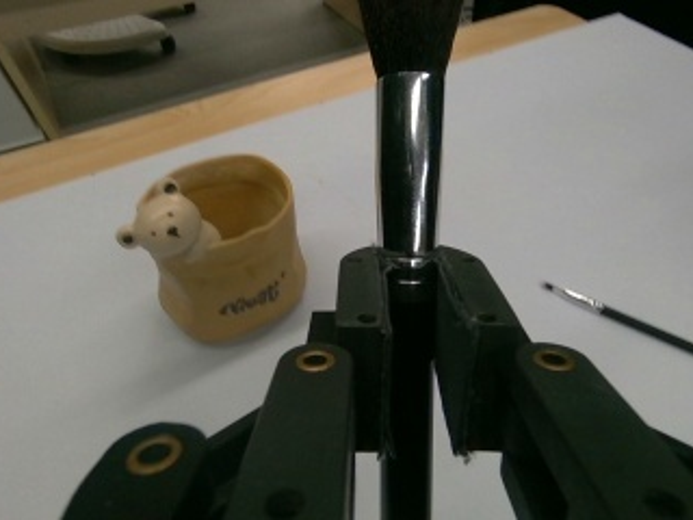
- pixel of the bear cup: (224, 254)
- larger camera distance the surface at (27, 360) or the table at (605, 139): The table at (605, 139).
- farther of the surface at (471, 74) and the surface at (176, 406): The surface at (471, 74).
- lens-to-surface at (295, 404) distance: 6.2 centimeters.
